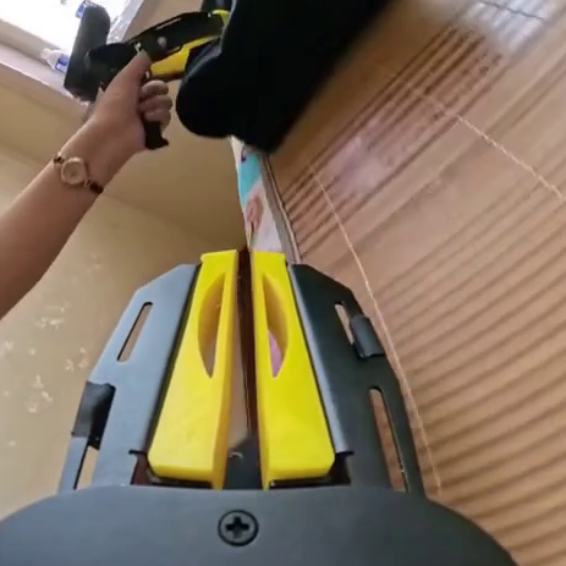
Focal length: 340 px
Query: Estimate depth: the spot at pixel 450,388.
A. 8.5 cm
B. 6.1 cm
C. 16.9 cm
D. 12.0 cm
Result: D
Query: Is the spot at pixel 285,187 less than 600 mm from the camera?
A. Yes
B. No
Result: A
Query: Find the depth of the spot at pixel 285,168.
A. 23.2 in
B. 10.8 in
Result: B
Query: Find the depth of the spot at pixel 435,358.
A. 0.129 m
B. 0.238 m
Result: A
